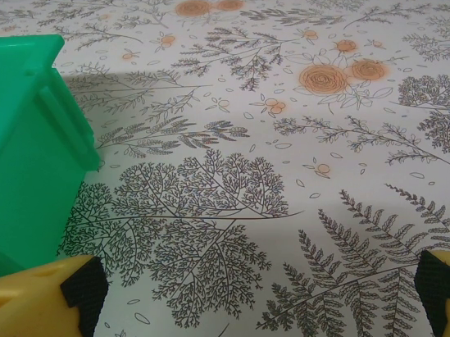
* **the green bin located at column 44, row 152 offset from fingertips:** Left by 10.9cm; up by 0.0cm; forward by 7.7cm.
